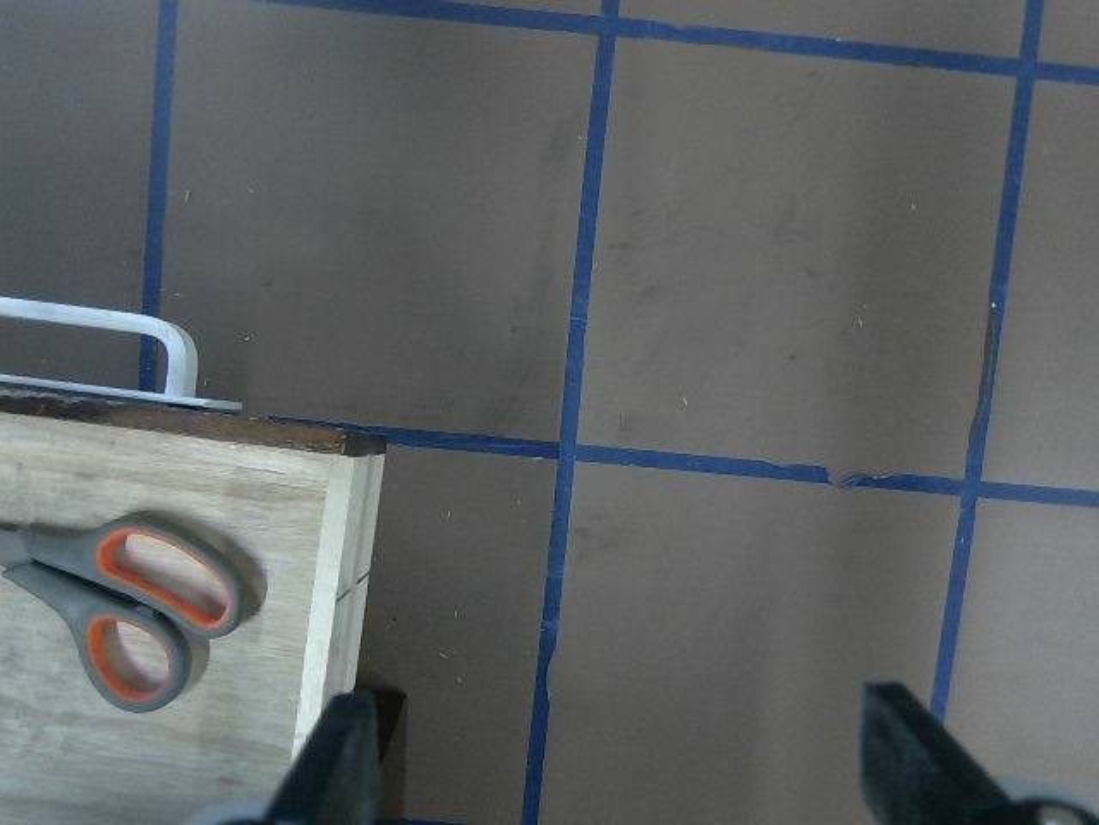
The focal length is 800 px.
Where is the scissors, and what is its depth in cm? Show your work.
Location: (90, 576)
Endpoints: (69, 628), (187, 531)
Size in the image = √((187 − 69)² + (628 − 531)²) = 153 px
Real size ≈ 6.4 cm
Depth = focal length × real size / size in the image = 800 × 6.4 / 153 = 33.5 cm
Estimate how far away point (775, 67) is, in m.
0.444
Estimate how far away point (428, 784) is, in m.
0.485
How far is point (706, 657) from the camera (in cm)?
47.8
